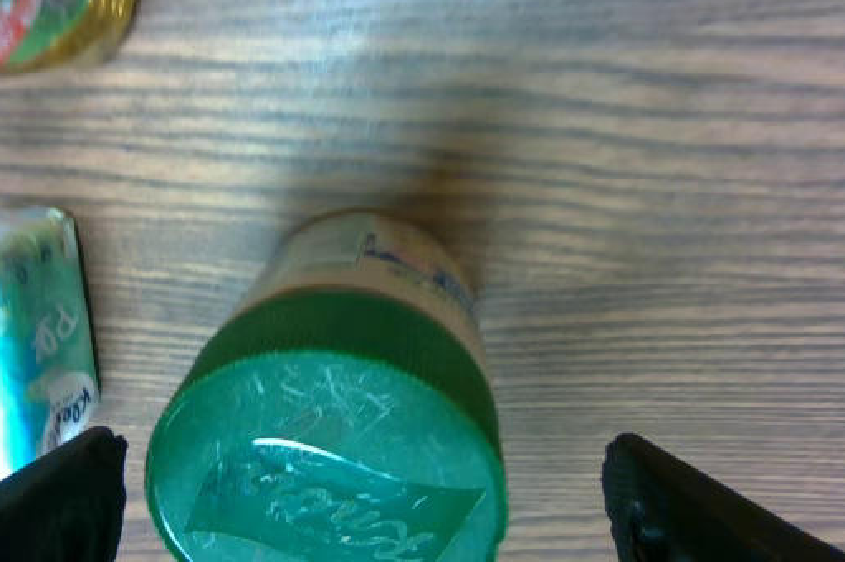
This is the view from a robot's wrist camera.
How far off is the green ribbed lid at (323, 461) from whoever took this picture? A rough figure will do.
Approx. 8 centimetres
